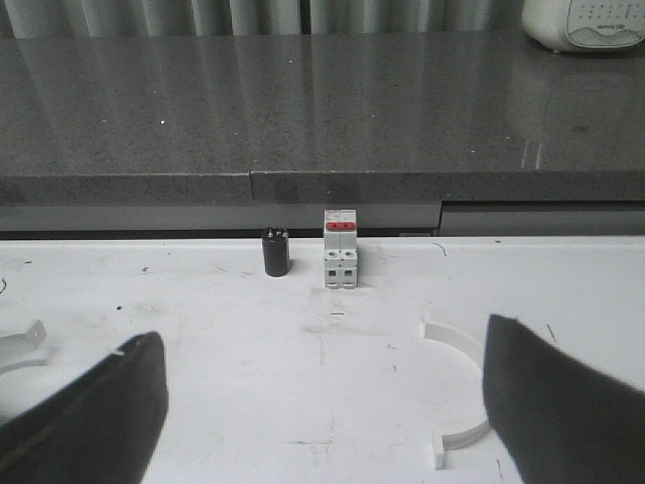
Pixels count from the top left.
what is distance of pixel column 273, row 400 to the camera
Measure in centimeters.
Around 43.0 cm
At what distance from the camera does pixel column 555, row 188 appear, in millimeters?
Around 563 mm
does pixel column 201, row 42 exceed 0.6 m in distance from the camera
Yes
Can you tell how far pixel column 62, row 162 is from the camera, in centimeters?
Around 60.5 cm
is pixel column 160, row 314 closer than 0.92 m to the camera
Yes
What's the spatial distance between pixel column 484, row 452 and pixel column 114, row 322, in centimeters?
Around 36.9 cm
